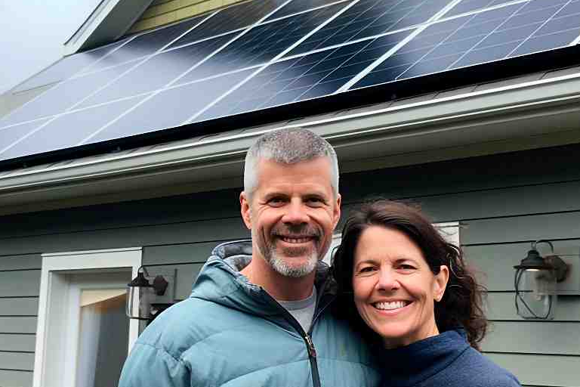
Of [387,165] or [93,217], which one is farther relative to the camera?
[93,217]

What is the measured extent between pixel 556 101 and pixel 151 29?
23.4 ft

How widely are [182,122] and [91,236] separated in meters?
1.62

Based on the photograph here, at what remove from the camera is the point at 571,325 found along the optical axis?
171 inches

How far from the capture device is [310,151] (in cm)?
216

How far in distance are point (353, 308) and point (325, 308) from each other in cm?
9

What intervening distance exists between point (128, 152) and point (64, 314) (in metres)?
2.01

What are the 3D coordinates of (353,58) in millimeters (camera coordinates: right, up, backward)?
(450, 958, -5744)

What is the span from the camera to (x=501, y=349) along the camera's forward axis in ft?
15.1

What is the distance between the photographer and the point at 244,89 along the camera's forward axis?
6158 mm

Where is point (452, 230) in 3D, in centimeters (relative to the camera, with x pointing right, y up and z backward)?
(96, -22, -483)

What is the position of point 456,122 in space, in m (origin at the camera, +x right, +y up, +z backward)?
(0.90, 0.38, -4.41)

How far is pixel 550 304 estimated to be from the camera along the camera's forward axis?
4390mm

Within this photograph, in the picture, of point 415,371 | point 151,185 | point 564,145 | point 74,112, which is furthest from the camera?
point 74,112

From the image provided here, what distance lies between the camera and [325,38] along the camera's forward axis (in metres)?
6.53

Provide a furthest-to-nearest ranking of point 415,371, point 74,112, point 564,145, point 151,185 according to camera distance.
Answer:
1. point 74,112
2. point 151,185
3. point 564,145
4. point 415,371

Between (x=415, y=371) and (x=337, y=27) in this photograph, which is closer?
(x=415, y=371)

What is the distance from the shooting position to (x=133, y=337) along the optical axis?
6510mm

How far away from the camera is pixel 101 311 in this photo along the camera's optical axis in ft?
23.3

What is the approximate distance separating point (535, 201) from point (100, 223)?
383cm

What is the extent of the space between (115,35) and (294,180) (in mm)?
9004

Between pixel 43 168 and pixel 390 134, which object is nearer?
pixel 390 134

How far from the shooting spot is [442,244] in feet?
7.43
